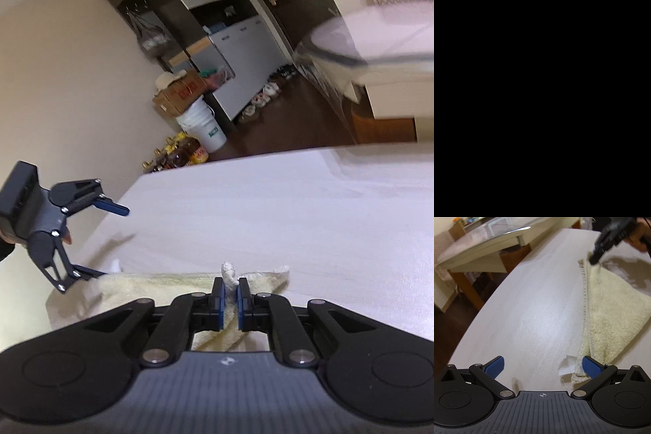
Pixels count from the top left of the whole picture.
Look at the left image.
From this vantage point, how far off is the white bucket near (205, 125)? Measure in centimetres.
About 197.8 centimetres.
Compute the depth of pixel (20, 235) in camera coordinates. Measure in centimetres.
About 25.5 centimetres.
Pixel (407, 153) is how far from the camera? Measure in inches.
About 7.5 inches.
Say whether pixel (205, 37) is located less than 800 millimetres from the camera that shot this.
Nope.
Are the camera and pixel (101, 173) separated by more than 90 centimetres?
Yep.
